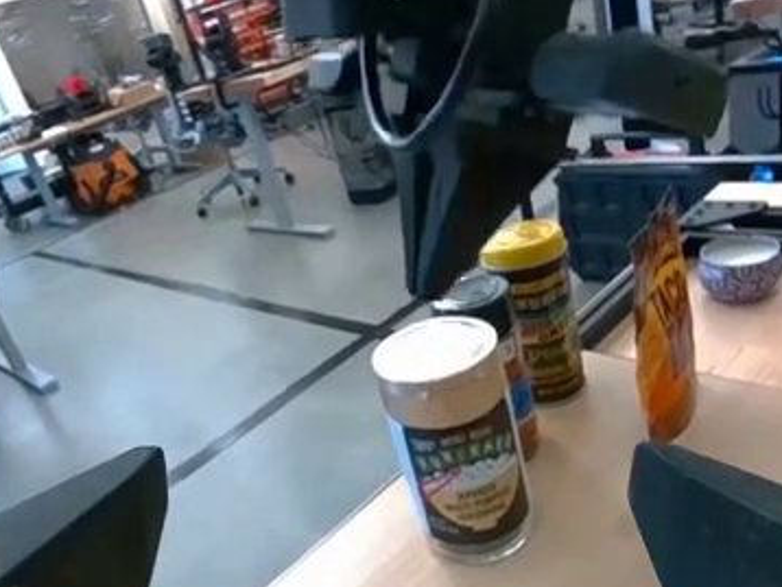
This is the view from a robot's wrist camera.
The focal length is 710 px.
Q1. Suppose someone mistakenly exchanged the positions of the yellow-lidded jar at (527, 247) and the orange packet at (662, 319). Would the yellow-lidded jar at (527, 247) end up on the right or left of the orange packet at (662, 319) from this camera's view?
A1. Right.

Q2. After turning the picture upside down, would the yellow-lidded jar at (527, 247) end up nearer the bottom edge than the white-lidded jar at (440, 372)?
A2. Yes.

Q3. If a detector's box for the white-lidded jar at (440, 372) landed squarely on the orange packet at (662, 319), is the box displaced to the right or left of where it belongs?
A3. Right.

Q4. In a vertically flipped version of this photo, is the yellow-lidded jar at (527, 247) on the right or left?
A4. Right.

